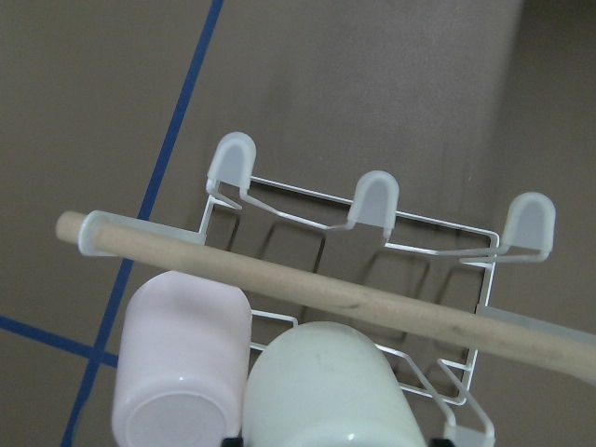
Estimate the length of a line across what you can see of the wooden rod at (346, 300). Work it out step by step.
Real span ≈ 1.3 cm
Edges: (343, 315), (351, 283)
Span in pixels = √((351 - 343)² + (315 - 283)²) = 33 px
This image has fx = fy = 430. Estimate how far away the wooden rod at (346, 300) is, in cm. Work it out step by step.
Depth = focal length · real span / span in pixels = 430 · 1.3 / 33 = 16.9 cm
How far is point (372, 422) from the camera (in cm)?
13.1
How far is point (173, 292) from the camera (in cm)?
23.5
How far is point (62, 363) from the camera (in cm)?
35.4
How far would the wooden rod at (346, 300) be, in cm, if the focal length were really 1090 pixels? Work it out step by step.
Depth = focal length · real span / span in pixels = 1090 · 1.3 / 33 = 42.9 cm
